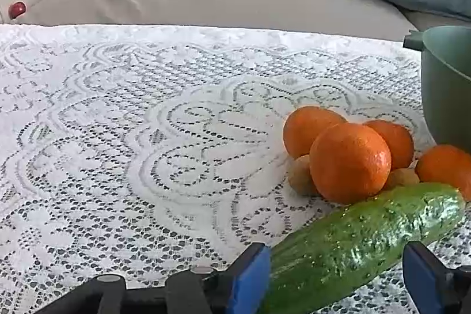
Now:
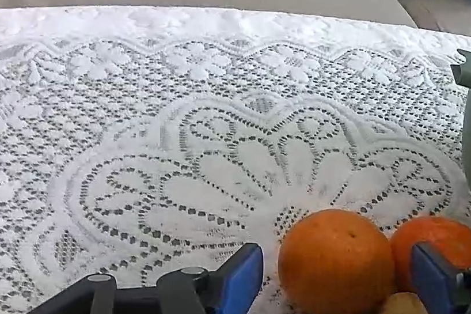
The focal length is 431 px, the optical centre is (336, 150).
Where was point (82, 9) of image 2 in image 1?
[164, 26]
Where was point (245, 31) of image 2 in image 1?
[284, 42]
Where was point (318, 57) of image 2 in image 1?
[336, 59]
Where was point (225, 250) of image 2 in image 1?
[255, 144]
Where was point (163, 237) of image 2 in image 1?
[217, 136]
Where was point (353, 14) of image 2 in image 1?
[374, 37]
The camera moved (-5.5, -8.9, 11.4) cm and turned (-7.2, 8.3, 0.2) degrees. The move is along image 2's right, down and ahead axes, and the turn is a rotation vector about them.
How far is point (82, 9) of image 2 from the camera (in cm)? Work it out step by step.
In image 1: (164, 26)
Lens distortion: too large to triangulate
Depth by eye ≈ 34.1 cm
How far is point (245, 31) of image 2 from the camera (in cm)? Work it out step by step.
In image 1: (284, 42)
Lens distortion: too large to triangulate
Depth by eye ≈ 36.9 cm
